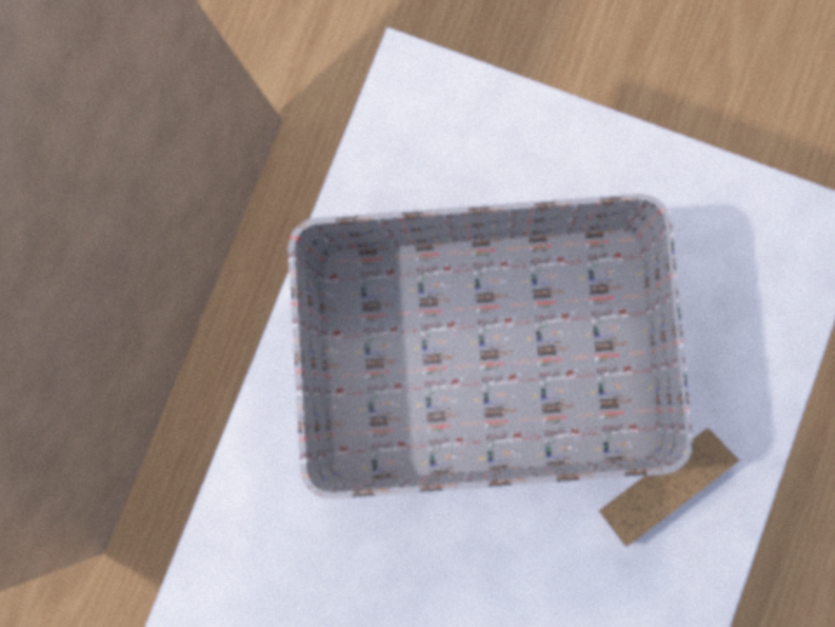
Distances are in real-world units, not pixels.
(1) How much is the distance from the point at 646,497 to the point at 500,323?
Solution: 22.8 cm
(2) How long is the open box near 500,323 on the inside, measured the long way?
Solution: 32.8 cm
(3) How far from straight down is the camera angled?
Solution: 7 deg
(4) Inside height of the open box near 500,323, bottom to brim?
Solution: 14.3 cm
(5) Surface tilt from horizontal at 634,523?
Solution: 40 deg
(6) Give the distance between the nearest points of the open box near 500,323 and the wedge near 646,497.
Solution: 0.9 cm
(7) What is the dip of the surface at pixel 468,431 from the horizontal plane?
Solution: 0 deg
